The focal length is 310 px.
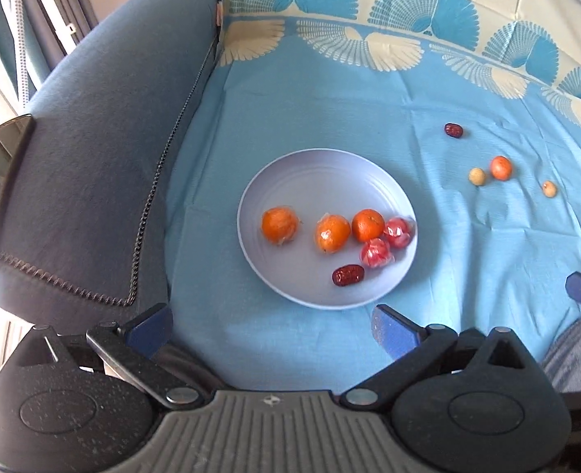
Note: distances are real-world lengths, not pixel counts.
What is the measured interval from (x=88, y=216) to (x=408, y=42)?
66.2cm

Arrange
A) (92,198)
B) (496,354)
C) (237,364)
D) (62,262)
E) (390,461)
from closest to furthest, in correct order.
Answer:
(390,461)
(496,354)
(62,262)
(92,198)
(237,364)

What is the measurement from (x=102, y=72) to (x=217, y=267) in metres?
0.257

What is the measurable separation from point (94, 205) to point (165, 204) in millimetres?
117

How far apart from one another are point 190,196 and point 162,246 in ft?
0.233

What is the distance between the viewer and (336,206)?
13.67 inches

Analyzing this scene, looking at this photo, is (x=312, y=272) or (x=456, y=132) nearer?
(x=312, y=272)

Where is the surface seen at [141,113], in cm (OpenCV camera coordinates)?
(-16.2, -13.6, 28.7)

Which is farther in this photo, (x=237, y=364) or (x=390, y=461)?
(x=237, y=364)

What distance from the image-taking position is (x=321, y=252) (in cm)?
32.3

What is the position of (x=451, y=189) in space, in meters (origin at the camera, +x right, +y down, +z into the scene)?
(0.219, -0.063, 0.371)

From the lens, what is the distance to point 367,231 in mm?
313

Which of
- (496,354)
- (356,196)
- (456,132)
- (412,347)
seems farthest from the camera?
(456,132)

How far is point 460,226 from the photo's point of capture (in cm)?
34.1

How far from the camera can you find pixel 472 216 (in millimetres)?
348

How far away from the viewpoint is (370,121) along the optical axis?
427mm

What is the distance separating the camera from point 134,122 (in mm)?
276

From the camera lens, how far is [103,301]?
212 mm

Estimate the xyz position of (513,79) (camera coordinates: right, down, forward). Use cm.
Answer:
(53.7, -36.9, 50.9)

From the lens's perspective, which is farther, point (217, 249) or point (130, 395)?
point (217, 249)

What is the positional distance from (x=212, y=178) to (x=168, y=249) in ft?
0.335

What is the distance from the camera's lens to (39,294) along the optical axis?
0.545 ft

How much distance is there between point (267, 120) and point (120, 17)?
11.48 inches
